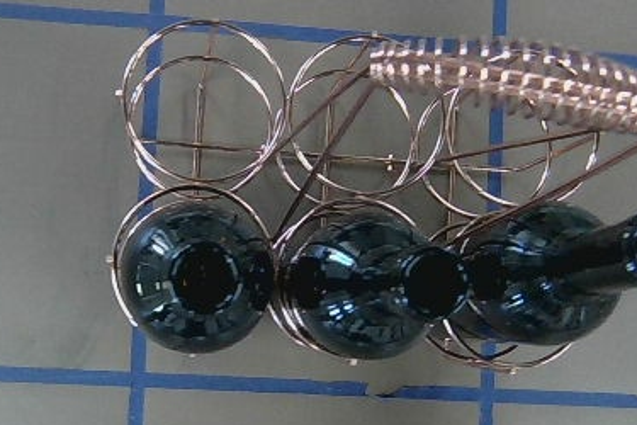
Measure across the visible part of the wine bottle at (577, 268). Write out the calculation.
Actual size ≈ 6.2 cm
Opposite edges: (573, 339), (582, 209)
Size in pixels = √((582 − 573)² + (339 − 209)²) = 130 px
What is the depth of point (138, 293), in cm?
35.3
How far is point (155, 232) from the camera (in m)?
0.349
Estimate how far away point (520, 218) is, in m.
0.369
